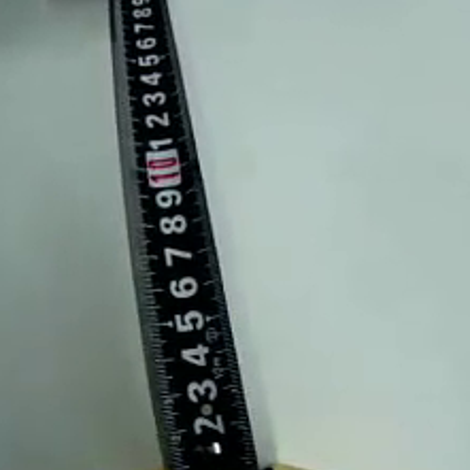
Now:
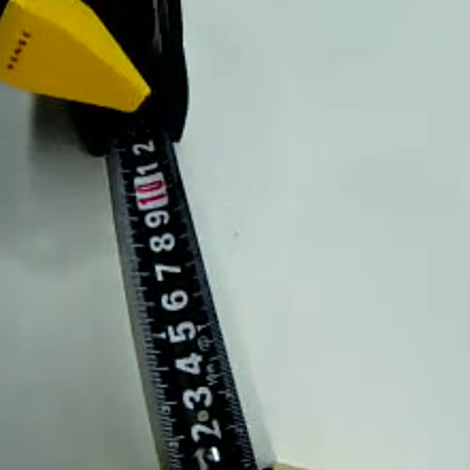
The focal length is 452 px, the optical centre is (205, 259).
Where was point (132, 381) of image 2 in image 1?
[116, 121]
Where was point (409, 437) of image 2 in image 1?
[357, 176]
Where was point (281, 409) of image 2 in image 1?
[240, 141]
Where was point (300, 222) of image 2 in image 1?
[262, 21]
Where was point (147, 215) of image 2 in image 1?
[138, 2]
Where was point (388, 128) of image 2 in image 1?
out of view
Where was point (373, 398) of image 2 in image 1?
[321, 141]
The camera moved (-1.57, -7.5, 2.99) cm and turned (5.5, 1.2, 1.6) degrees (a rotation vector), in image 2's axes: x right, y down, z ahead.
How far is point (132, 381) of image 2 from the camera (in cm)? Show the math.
Match in image 1: (116, 121)
Lens distortion: too large to triangulate
Depth by eye ≈ 13.9 cm
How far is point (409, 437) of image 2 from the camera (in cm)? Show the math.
Match in image 1: (357, 176)
Lens distortion: too large to triangulate
Depth by eye ≈ 13.0 cm
